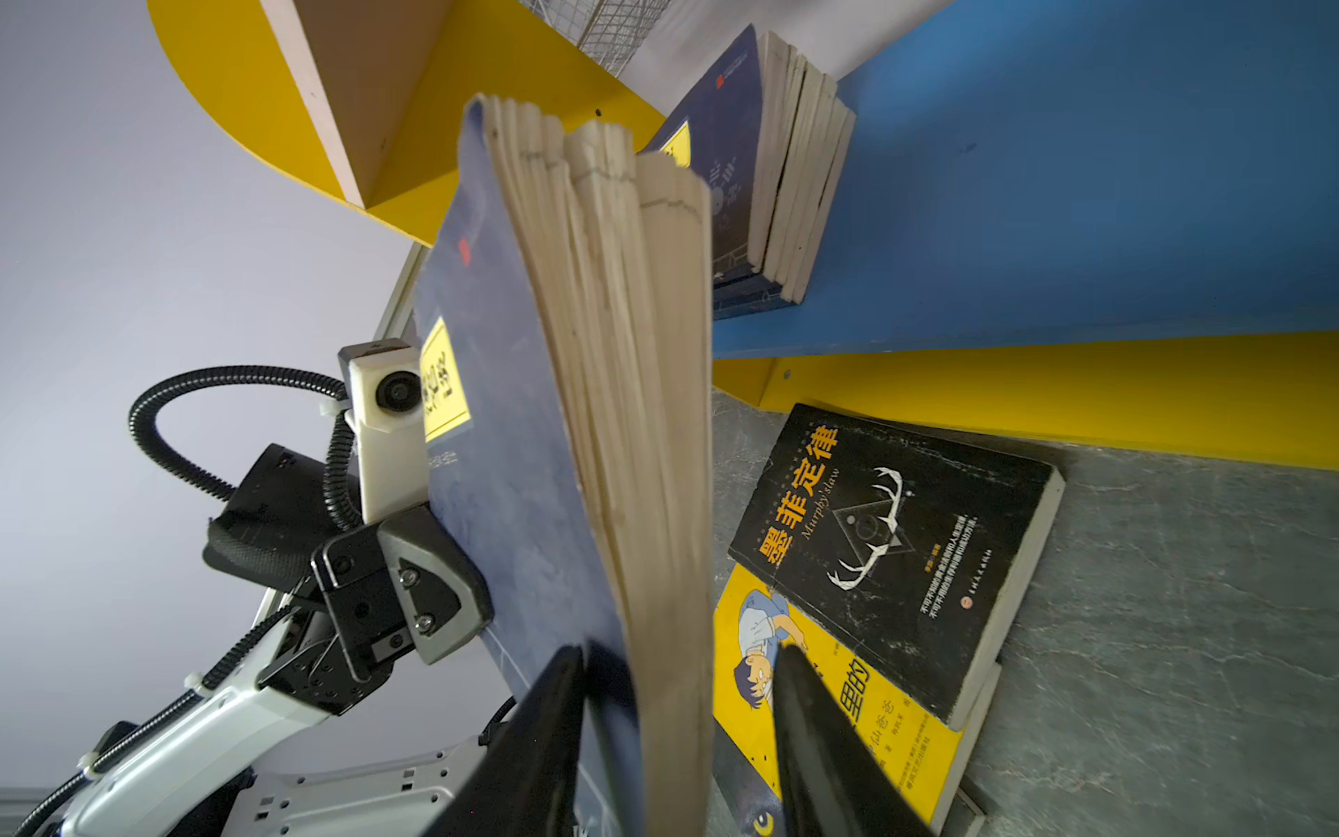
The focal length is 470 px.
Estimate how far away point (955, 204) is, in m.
0.223
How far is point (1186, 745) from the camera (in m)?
0.205
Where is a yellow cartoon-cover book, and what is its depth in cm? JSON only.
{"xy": [918, 751], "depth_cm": 26.6}
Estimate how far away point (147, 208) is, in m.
0.543
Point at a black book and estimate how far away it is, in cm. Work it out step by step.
Pixel: (895, 527)
Endpoints: (756, 488), (1019, 605)
Size in pixels = √((1019 − 756)² + (605 − 488)²) = 288 px
Physical size ≈ 20.9 cm
Distance = focal length × physical size / size in pixels = 470 × 20.9 / 288 = 34.1 cm
